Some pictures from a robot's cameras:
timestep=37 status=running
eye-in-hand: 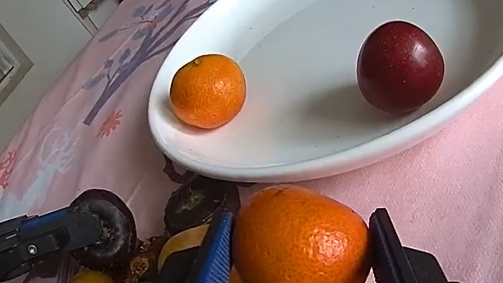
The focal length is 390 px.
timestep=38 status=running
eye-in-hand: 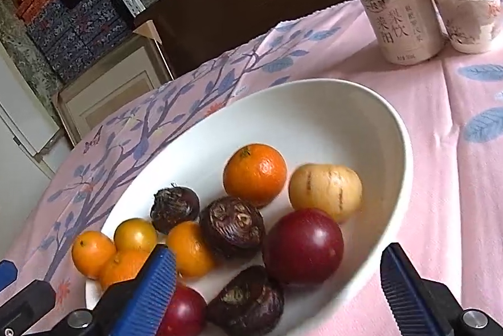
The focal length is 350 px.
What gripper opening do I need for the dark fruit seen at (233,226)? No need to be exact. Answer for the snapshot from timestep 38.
The real-world width of the dark fruit seen at (233,226) is close to 0.04 m.
